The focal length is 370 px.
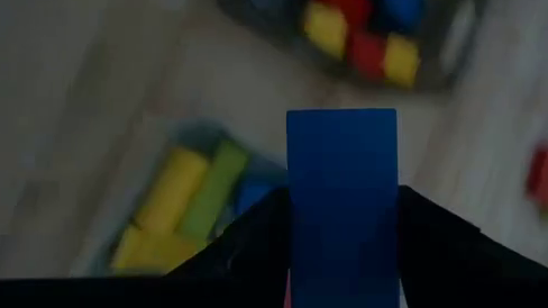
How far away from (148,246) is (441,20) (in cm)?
31.3

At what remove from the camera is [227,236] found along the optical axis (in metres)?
0.075

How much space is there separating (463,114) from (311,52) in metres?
0.184

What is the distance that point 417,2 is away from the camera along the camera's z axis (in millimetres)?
293

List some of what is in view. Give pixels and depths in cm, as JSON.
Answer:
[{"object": "pale tray", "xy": [188, 211], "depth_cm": 26.7}, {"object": "blue bar block", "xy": [343, 206], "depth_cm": 9.5}]

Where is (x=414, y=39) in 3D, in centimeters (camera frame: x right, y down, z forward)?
(13.2, -10.7, 32.6)

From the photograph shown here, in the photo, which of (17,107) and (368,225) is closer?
(368,225)

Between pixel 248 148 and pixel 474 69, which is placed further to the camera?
pixel 474 69

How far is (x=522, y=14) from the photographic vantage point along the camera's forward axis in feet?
1.187

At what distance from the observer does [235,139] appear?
0.962ft

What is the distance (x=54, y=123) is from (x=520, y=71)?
438 millimetres

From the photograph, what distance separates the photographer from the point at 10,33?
0.848 ft

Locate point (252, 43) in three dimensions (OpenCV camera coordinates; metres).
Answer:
(-0.017, -0.091, 0.297)

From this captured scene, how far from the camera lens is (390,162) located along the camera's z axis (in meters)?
0.094

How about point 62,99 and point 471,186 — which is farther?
point 471,186

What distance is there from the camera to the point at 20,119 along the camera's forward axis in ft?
0.866

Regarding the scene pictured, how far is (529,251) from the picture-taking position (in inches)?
15.22

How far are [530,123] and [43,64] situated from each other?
45.8 cm
